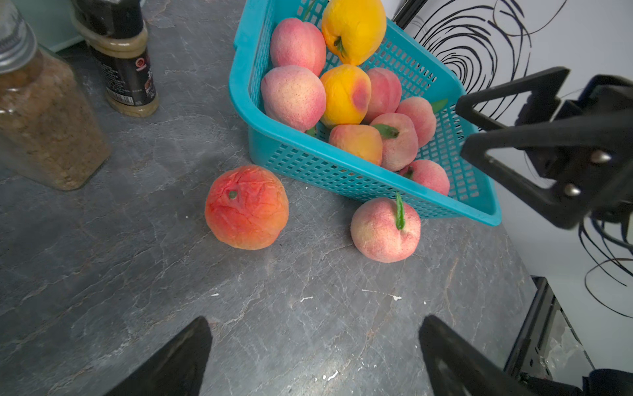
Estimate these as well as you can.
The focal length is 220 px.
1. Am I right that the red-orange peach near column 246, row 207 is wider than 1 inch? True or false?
true
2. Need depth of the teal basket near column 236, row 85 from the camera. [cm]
15.4 centimetres.
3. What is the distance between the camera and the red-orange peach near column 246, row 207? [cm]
I'd estimate 17.2 centimetres.
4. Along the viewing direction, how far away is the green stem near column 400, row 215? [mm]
About 248 millimetres from the camera.
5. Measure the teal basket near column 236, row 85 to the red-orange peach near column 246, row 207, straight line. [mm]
roughly 82 millimetres
